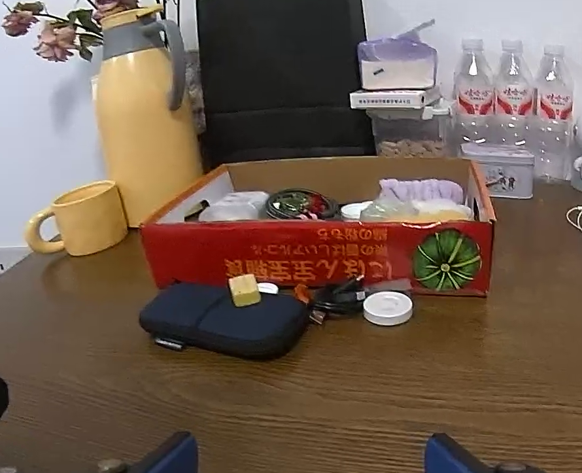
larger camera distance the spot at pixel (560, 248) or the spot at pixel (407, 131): the spot at pixel (407, 131)
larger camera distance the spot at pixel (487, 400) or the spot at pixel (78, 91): the spot at pixel (78, 91)
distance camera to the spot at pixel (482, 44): 26.0 inches
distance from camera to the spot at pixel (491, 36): 26.1 inches
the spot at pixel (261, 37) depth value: 27.0 inches
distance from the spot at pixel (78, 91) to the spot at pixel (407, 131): 27.4 inches
